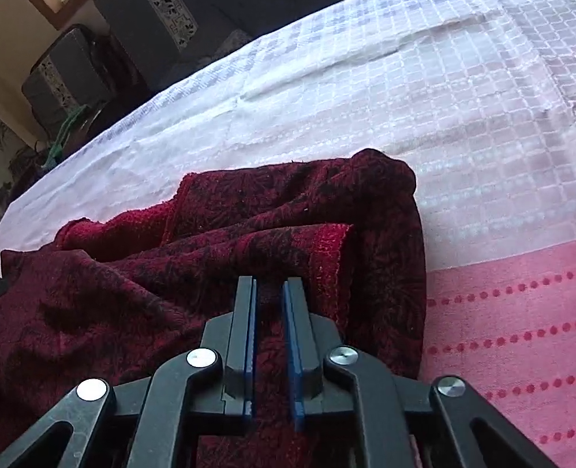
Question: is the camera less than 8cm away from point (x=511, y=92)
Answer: No.

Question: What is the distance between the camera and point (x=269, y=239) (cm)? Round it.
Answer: 14

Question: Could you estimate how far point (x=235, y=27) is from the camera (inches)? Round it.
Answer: 40

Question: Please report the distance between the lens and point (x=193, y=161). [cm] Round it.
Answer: 28

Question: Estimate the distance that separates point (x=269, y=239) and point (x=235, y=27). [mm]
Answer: 1134

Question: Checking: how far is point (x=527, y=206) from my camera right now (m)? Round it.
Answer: 0.13

